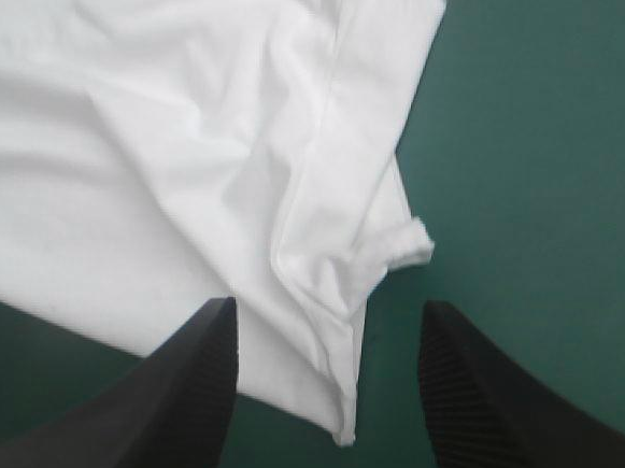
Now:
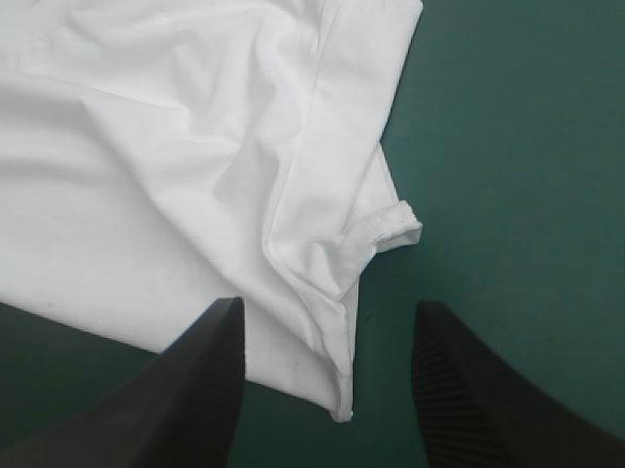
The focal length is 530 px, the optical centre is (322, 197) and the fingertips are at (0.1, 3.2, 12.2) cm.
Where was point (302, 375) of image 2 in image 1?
[305, 395]
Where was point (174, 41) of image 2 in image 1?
[186, 33]
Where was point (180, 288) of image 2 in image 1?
[185, 298]
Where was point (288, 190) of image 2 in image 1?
[299, 201]
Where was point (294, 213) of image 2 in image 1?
[304, 225]
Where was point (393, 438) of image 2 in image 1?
[394, 465]
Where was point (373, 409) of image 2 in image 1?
[377, 434]
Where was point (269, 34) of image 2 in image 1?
[284, 30]
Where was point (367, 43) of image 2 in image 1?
[386, 44]
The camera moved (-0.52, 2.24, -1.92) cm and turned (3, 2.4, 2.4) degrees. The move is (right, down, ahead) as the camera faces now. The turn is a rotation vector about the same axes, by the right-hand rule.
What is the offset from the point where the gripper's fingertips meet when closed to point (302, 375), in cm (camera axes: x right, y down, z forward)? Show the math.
Match in image 1: (305, 395)
Lens distortion: small
Without the rotation = (305, 395) rotated by (-3, -2.4, -2.4) degrees = (291, 429)
Shift in y = 429 − 375 = 54 px
Pixels from centre = 429 − 197 = 232 px
Depth = (focal length × move down − pixels from centre × move ahead) ÷ shift = (530 × 2.24 − 232 × (-1.92)) ÷ 54 = (1187.2 − (-445.44)) ÷ 54 = 1632.64 ÷ 54 = 30.2 cm
Right of the camera = (x − centre x) × depth ÷ focal length = (302 − 322) × 30.2 ÷ 530 = -1.1 cm
Down from the camera = (y − centre y) × depth ÷ focal length = (375 − 197) × 30.2 ÷ 530 = 10.1 cm
Offset = (right, down, depth) − fingertips = (-1.1, 10.1, 30.2) − (0.1, 3.2, 12.2) = (-1.2, 6.9, 18.0) cm
Would closing now pinch that exact spot? no
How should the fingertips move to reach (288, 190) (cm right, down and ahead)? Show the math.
Match in image 1: (299, 201)
Lens distortion: small
Without the rotation = (299, 201) rotated by (-3, -2.4, -2.4) degrees = (277, 230)
Shift in y = 230 − 190 = 40 px
Pixels from centre = 230 − 197 = 33 px
Depth = (focal length × move down − pixels from centre × move ahead) ÷ shift = (530 × 2.24 − 33 × (-1.92)) ÷ 40 = (1187.2 − (-63.36)) ÷ 40 = 1250.56 ÷ 40 = 31.3 cm
Right of the camera = (x − centre x) × depth ÷ focal length = (288 − 322) × 31.3 ÷ 530 = -2.0 cm
Down from the camera = (y − centre y) × depth ÷ focal length = (190 − 197) × 31.3 ÷ 530 = -0.4 cm
Offset = (right, down, depth) − fingertips = (-2.0, -0.4, 31.3) − (0.1, 3.2, 12.2) = (-2.1, -3.6, 19.1) cm
Would closing now pinch that exact spot? no
